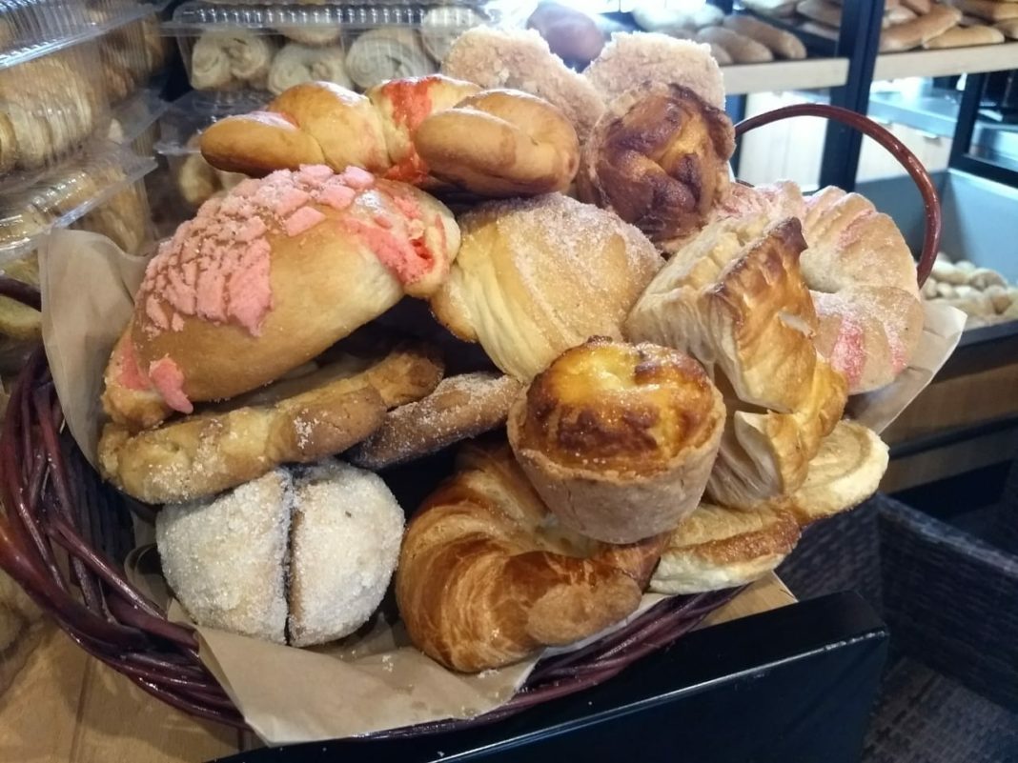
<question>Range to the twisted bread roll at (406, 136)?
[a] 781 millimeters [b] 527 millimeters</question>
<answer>[b]</answer>
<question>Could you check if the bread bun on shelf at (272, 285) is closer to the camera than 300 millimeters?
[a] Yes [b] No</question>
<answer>[b]</answer>
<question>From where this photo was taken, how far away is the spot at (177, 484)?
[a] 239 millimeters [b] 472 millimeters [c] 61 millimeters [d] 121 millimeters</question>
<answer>[b]</answer>
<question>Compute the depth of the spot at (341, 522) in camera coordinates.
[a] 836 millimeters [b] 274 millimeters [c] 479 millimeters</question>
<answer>[c]</answer>
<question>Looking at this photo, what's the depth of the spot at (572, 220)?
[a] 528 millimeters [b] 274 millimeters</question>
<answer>[a]</answer>
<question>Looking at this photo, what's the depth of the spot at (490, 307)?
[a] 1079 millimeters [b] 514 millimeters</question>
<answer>[b]</answer>
